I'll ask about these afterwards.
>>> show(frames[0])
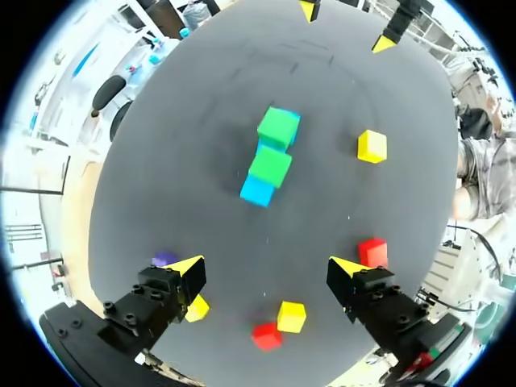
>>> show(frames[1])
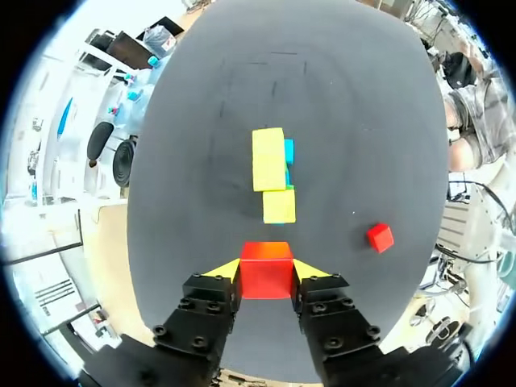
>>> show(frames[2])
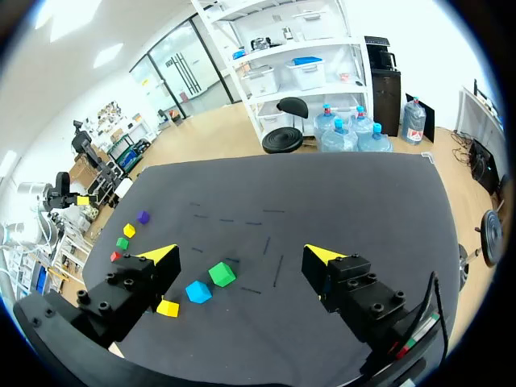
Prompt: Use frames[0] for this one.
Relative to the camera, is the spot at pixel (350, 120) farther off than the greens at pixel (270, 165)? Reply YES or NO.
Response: YES.

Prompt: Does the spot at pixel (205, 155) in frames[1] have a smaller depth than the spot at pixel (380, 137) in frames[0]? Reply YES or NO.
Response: NO.

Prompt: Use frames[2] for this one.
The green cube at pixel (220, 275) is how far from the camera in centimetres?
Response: About 25.3 cm.

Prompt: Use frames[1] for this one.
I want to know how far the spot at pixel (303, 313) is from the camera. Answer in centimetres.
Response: About 6.5 cm.

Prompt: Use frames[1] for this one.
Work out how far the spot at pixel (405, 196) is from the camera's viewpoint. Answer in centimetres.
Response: About 21.3 cm.

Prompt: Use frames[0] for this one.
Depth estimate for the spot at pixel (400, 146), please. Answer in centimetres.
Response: About 19.2 cm.

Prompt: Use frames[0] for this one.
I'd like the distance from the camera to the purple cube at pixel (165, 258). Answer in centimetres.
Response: About 19.5 cm.

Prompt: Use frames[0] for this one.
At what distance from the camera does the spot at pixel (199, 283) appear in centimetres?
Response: About 9.7 cm.

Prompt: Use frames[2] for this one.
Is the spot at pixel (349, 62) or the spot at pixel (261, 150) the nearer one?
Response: The spot at pixel (349, 62).

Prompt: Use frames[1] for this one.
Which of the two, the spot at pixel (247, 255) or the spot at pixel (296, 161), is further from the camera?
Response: The spot at pixel (296, 161).

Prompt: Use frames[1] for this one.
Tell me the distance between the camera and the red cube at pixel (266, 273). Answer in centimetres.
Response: About 9.9 cm.

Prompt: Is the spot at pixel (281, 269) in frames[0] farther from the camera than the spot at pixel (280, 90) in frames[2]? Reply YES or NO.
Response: NO.

